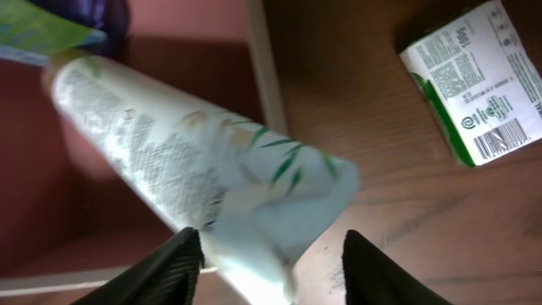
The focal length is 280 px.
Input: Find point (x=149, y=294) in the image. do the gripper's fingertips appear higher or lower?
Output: higher
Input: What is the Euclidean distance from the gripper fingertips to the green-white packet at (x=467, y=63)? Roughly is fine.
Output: 16 cm
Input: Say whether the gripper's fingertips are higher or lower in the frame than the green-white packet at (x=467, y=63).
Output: lower
